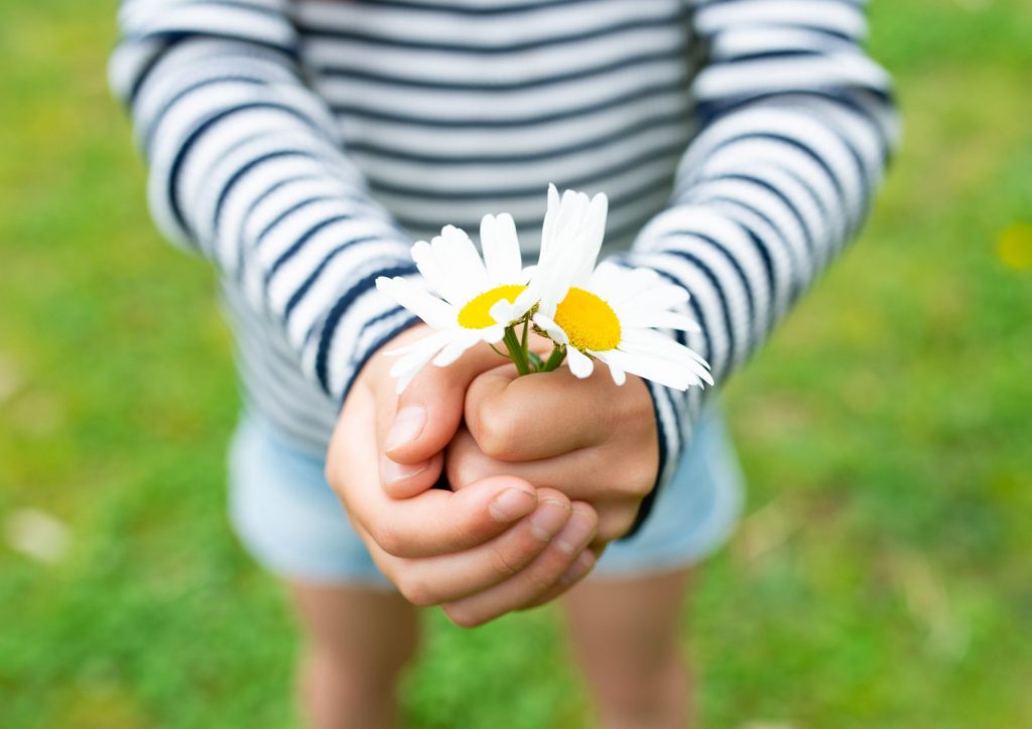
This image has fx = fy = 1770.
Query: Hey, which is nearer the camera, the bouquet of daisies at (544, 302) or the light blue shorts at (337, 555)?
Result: That would be the bouquet of daisies.
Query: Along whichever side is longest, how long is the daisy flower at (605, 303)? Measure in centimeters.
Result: Probably 6.3 centimeters.
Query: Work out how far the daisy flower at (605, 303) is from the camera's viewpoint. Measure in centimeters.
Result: That's 54.3 centimeters.
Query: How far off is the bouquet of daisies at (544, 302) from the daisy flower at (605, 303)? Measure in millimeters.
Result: Best guess: 25 millimeters.
